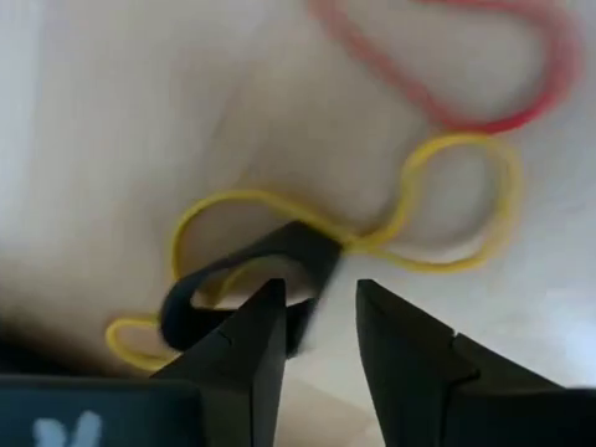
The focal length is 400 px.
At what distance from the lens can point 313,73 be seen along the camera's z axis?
0.087 metres

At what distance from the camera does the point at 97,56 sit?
0.090 meters

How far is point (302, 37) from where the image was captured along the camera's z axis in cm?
8.4

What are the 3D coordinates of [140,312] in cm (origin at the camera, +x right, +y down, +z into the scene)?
(-5.3, 3.0, 13.1)

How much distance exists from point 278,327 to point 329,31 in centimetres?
6.1

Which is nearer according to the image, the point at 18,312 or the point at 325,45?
the point at 325,45

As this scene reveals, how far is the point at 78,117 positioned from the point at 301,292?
0.075 m

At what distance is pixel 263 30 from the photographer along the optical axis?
8.4 cm

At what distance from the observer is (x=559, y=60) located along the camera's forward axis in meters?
0.081

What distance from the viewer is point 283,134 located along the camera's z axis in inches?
3.73

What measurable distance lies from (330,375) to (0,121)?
124 millimetres

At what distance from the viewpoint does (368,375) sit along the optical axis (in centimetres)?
9.5

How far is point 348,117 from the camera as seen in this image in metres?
0.091

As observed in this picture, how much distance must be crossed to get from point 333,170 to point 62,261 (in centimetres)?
9.2

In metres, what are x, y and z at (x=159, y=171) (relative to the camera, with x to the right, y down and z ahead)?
(-0.036, -0.014, 0.104)

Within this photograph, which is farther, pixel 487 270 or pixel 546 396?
pixel 487 270

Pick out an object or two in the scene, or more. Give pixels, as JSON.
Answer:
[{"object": "black ring", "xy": [242, 276]}, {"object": "yellow band", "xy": [455, 198]}]

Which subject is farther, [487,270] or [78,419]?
[487,270]
